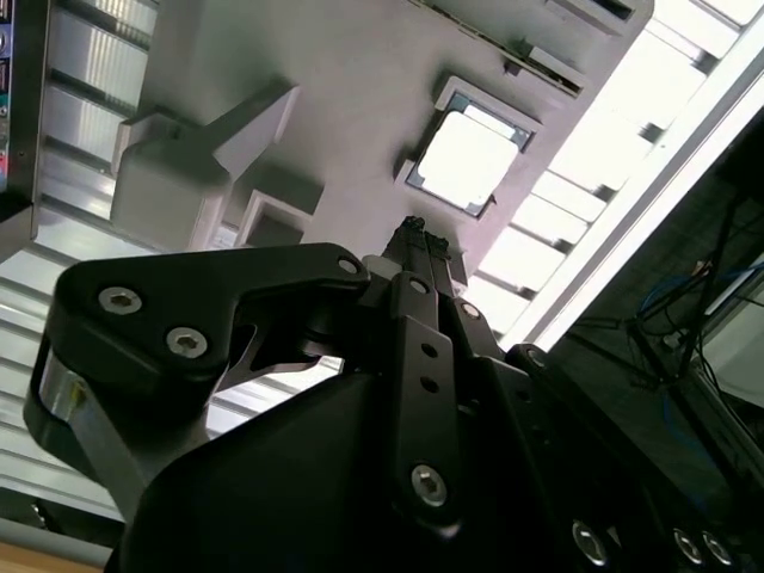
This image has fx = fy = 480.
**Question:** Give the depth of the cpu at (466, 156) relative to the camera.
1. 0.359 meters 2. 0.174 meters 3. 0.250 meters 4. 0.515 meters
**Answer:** 3.

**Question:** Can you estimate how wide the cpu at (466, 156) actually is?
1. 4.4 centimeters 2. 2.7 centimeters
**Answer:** 1.

